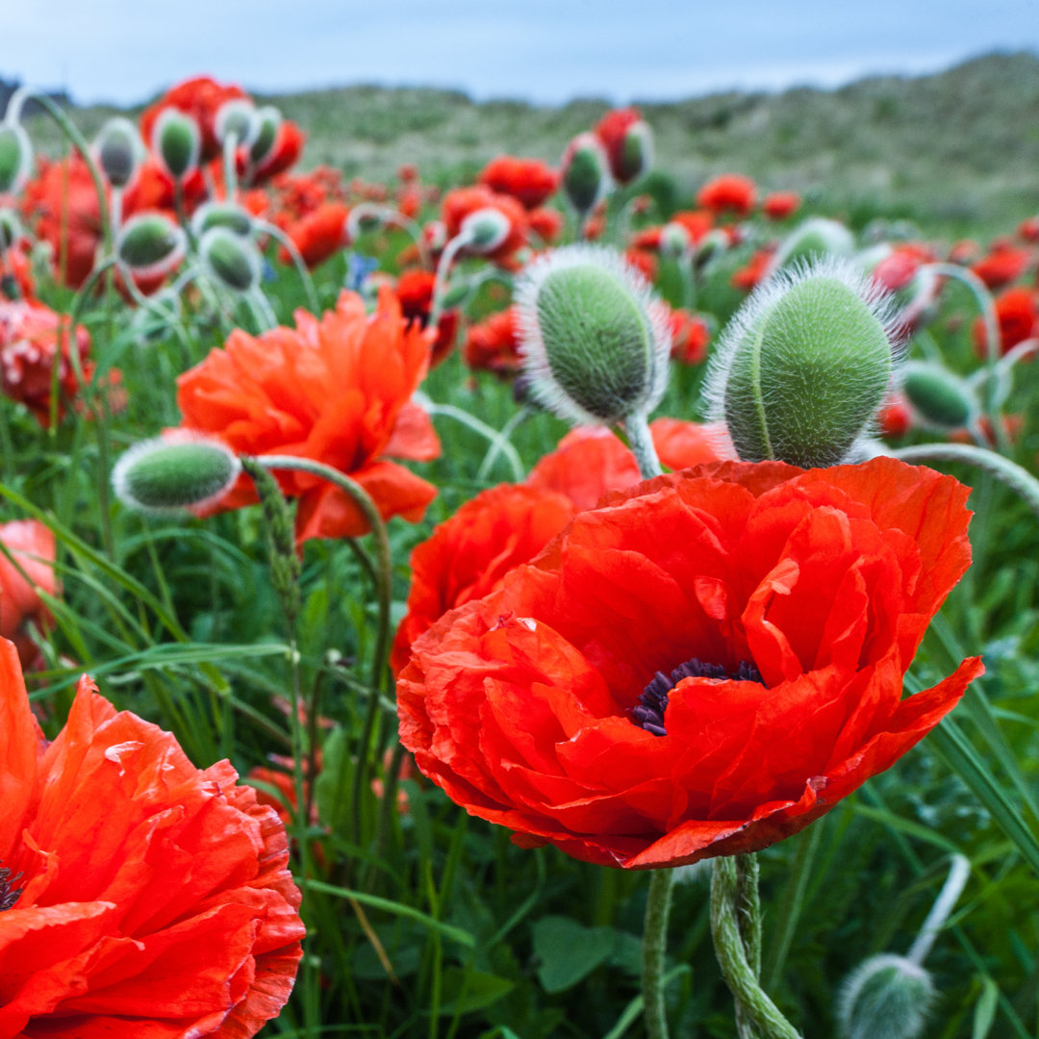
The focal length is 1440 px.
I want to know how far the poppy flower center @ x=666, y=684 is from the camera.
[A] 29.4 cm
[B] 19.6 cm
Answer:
[A]
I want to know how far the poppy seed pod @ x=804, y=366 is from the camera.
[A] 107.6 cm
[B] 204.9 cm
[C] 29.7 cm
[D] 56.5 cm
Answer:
[C]
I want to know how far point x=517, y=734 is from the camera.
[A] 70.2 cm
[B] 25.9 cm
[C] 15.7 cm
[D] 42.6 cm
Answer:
[B]
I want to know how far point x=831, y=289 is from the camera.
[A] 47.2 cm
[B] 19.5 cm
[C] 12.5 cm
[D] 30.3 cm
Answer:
[D]
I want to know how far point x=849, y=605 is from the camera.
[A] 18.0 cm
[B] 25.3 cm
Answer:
[B]
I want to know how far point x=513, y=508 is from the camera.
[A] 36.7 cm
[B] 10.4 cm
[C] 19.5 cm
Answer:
[A]
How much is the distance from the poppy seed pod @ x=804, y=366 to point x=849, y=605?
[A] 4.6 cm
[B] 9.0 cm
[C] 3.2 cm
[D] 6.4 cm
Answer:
[D]
